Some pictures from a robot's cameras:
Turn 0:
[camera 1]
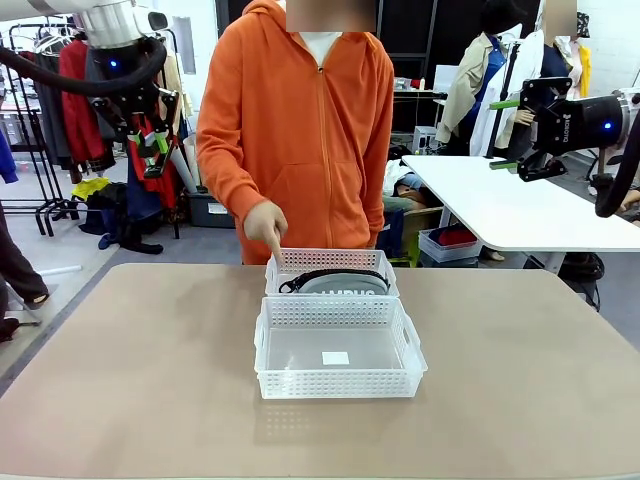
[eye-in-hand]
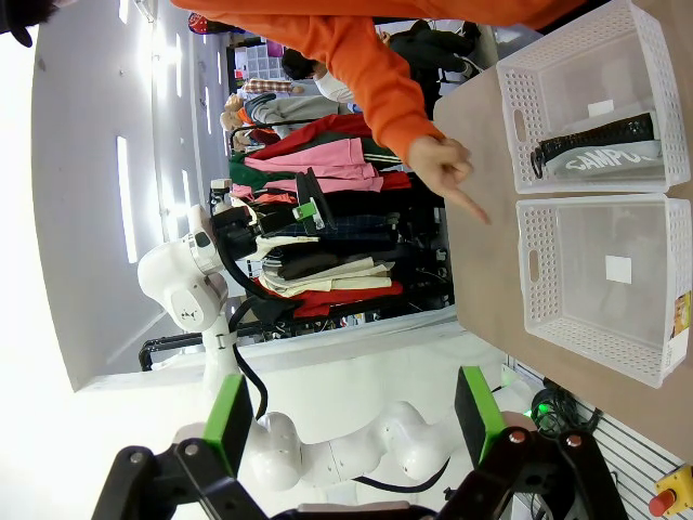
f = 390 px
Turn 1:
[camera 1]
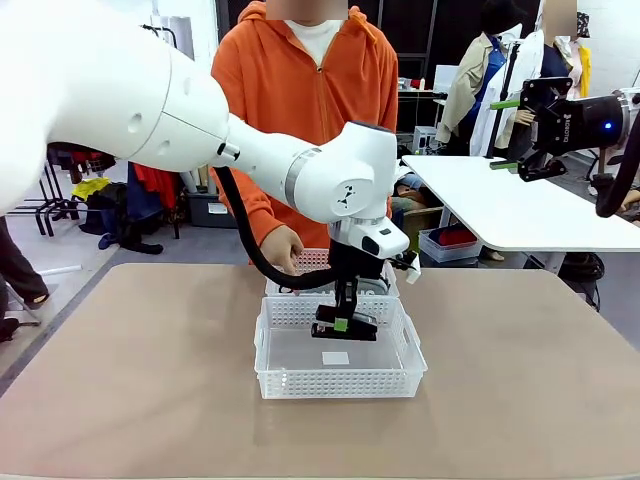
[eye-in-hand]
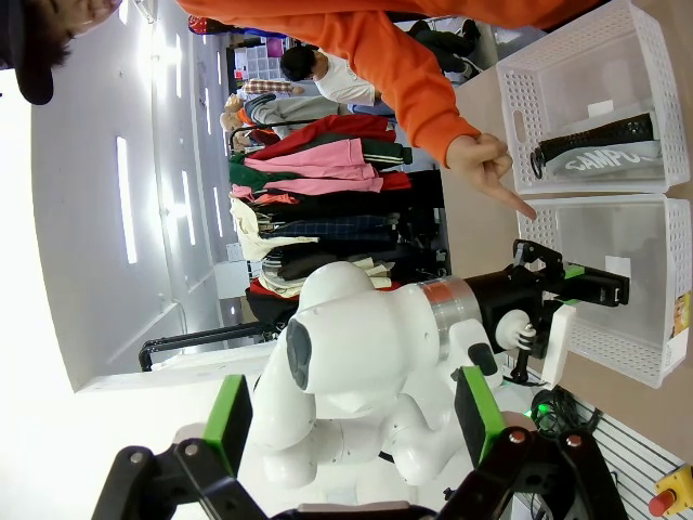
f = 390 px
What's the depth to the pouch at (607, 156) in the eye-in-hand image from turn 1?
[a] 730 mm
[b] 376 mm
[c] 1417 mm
b
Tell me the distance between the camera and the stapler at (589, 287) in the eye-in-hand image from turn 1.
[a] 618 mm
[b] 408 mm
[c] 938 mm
b
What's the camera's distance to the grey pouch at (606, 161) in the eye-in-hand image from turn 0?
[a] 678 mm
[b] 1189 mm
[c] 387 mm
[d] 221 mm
c
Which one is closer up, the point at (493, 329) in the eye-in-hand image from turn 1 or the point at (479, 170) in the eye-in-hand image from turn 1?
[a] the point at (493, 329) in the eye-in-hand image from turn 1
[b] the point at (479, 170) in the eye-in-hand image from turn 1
a
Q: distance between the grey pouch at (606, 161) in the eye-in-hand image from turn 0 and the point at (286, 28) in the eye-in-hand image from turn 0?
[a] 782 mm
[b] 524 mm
b
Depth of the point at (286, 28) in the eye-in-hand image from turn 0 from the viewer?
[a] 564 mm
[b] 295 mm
a
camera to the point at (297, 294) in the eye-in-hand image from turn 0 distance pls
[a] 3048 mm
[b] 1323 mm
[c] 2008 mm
c
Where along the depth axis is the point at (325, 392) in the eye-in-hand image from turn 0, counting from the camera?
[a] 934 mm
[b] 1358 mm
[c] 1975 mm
c
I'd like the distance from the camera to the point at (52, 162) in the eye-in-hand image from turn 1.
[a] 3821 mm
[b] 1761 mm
b
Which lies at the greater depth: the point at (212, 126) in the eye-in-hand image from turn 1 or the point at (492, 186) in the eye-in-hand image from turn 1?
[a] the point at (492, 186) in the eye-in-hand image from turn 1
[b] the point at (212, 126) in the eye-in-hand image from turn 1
b
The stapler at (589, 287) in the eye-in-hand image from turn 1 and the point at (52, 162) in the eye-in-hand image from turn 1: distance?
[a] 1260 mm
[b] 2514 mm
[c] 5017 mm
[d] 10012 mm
b
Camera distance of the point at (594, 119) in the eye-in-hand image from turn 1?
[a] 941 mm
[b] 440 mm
b
